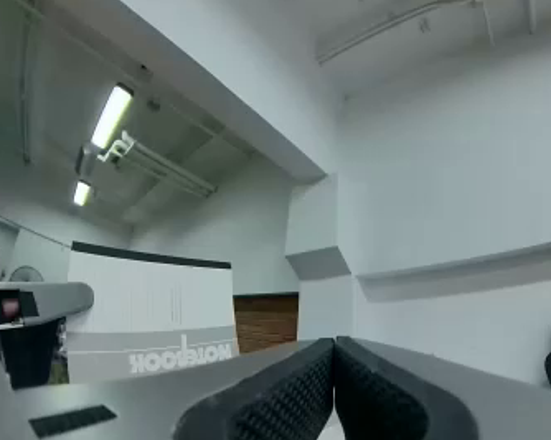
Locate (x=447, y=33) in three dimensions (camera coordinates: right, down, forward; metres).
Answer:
(1.258, -1.479, 1.342)

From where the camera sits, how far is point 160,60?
103.6cm

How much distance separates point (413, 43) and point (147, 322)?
2313 mm

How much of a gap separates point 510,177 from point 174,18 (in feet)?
6.062

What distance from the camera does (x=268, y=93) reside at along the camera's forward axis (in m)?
1.364

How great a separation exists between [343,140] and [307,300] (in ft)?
4.279

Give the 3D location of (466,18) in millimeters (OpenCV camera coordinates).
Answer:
(1331, -1539, 1182)

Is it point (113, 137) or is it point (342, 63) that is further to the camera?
point (113, 137)

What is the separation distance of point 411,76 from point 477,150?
101.2 cm

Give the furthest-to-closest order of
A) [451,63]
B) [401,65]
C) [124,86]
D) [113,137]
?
[113,137] → [124,86] → [401,65] → [451,63]

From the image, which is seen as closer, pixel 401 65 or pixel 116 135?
pixel 401 65

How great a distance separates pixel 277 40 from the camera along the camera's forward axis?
154.9 cm

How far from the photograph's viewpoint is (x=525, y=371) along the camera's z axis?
690 millimetres

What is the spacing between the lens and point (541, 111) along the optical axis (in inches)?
33.71

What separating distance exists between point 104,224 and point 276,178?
5.202 m

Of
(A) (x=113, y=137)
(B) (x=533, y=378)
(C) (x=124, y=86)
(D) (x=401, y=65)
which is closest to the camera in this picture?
(B) (x=533, y=378)

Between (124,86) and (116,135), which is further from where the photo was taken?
(116,135)

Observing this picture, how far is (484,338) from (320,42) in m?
2.540

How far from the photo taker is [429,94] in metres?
1.503

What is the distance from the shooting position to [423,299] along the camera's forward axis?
1210 mm

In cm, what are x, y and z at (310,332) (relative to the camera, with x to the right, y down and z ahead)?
(20.0, 69.9, 146.3)

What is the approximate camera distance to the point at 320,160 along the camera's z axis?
64.01 inches

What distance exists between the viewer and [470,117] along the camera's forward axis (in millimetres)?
1205
